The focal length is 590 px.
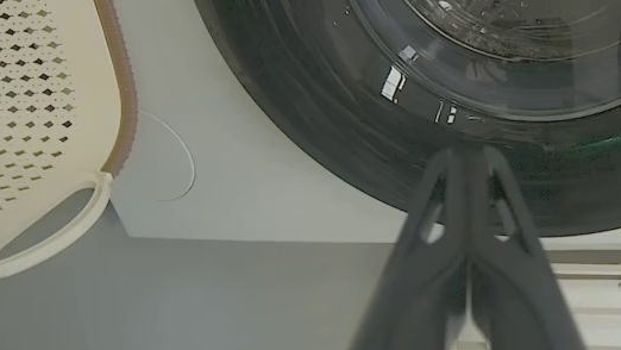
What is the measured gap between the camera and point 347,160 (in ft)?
1.445

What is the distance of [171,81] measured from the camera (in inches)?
20.04

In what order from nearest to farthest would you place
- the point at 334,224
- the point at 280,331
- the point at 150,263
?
the point at 334,224, the point at 150,263, the point at 280,331

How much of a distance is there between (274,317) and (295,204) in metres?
0.482

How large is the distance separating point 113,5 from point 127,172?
177mm

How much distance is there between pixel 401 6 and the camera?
1.329ft

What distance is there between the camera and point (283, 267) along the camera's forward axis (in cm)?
101.8

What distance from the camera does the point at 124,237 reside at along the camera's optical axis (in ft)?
2.233

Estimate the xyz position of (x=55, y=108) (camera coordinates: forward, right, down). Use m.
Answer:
(0.488, -0.180, -0.051)

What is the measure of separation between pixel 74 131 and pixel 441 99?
0.264m

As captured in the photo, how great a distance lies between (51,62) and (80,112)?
0.136 feet

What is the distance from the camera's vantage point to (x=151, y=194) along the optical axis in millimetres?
602

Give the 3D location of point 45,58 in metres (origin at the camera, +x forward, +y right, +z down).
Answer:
(0.480, -0.187, -0.086)

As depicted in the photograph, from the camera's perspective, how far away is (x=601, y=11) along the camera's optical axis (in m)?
0.352

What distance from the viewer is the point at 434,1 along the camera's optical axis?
1.301 ft

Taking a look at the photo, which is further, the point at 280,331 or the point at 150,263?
the point at 280,331

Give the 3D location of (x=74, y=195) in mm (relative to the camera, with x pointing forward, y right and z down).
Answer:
(452, -150, 11)

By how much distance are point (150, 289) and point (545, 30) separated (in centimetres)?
52.2

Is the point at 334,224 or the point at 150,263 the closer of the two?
the point at 334,224

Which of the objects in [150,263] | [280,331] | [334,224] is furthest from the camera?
[280,331]

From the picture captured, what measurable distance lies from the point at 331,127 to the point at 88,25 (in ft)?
0.622

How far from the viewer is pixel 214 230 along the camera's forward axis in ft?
1.987
